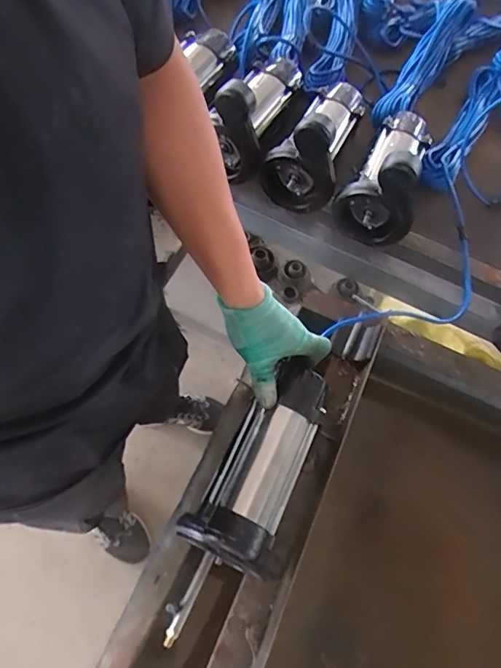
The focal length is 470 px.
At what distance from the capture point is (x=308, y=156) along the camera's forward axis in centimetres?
69.1

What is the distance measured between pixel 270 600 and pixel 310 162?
0.587 metres

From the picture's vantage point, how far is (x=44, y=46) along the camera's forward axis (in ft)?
0.731

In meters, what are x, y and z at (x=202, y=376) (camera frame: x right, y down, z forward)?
(-0.162, 0.142, 1.561)

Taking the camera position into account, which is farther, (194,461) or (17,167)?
(194,461)

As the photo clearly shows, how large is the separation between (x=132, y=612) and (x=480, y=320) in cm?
64.4

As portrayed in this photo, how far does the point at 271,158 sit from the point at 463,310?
1.229 ft

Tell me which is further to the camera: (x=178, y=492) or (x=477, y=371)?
(x=178, y=492)

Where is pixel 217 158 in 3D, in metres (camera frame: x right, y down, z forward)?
(-0.032, -0.169, 0.449)

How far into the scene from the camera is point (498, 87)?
0.901 m

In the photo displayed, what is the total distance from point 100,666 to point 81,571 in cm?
77.3

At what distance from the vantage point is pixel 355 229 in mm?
774

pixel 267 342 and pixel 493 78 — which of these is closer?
pixel 267 342

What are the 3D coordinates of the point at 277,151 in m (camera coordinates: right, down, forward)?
(0.042, -0.280, 0.718)

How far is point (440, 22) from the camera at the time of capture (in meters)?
0.923

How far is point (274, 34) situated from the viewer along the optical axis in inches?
34.64

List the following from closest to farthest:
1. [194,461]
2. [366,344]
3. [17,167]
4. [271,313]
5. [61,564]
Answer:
[17,167] < [271,313] < [366,344] < [61,564] < [194,461]

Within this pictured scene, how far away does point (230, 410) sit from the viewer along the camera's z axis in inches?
24.61

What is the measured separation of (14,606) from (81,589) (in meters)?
0.146

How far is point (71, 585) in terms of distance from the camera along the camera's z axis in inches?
45.19

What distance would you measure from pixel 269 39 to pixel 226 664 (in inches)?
38.86

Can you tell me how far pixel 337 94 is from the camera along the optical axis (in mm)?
787

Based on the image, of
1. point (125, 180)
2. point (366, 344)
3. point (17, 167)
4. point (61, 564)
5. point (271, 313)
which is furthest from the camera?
point (61, 564)
